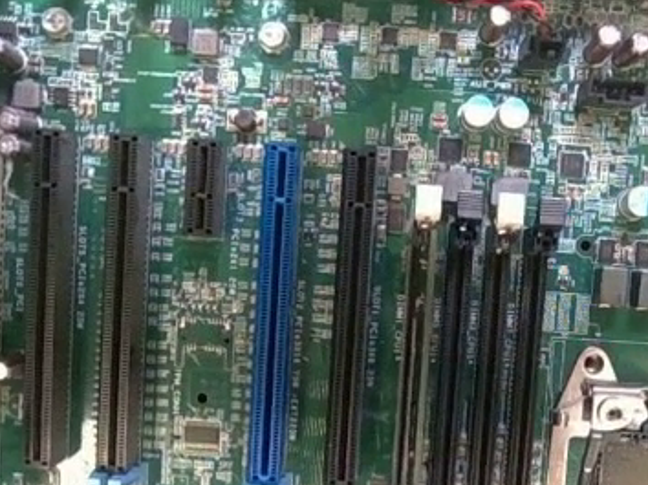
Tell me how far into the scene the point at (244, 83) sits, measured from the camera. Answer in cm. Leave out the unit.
20.1
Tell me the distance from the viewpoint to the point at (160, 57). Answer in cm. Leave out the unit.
20.3
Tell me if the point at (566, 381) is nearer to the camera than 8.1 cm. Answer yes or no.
no
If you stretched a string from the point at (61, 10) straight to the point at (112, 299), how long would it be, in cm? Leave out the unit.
7.8
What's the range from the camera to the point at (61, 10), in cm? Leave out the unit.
20.4
